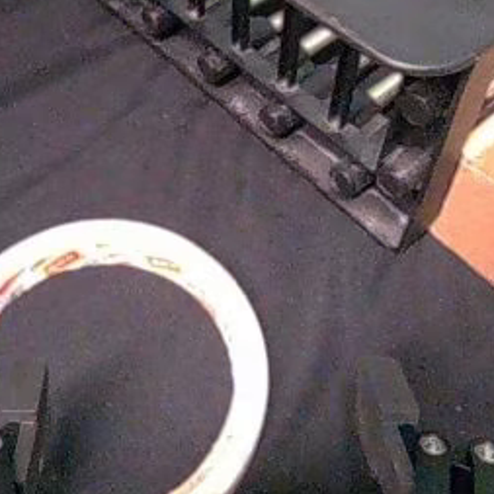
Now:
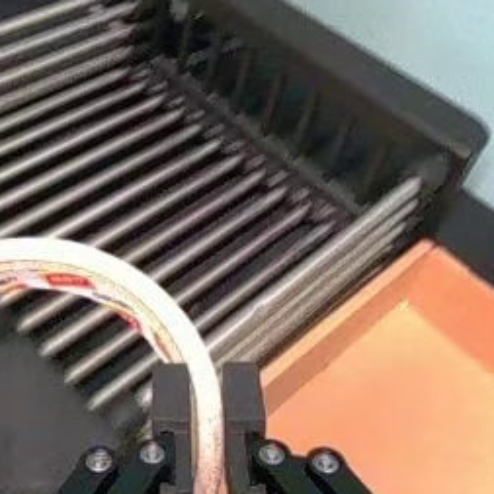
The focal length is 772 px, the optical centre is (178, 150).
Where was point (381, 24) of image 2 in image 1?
out of view
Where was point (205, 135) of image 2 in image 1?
out of view
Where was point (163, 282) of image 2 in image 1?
out of view
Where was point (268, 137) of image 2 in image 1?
out of view
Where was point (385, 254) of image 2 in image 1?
out of view
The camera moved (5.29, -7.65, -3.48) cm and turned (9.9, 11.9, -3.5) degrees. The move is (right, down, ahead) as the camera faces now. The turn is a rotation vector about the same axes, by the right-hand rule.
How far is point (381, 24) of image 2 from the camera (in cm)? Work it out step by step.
Same point in image 1: out of view, so can't triangulate
Estimated depth ≈ 48.3 cm
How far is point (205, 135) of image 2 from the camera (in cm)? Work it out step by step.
Same point in image 1: out of view, so can't triangulate
Estimated depth ≈ 44.6 cm
